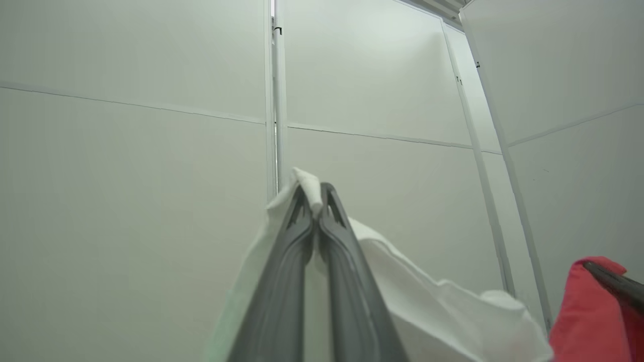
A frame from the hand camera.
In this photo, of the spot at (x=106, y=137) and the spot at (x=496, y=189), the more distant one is the spot at (x=496, y=189).
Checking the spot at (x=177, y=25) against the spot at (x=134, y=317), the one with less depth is the spot at (x=134, y=317).
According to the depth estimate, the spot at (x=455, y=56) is 141.7 cm from the camera.
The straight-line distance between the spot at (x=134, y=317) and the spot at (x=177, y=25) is 85.2 cm.
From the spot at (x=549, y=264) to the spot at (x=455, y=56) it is 116.7 cm.
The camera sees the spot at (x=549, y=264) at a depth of 99.8 cm.
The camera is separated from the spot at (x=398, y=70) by 117.9 cm.
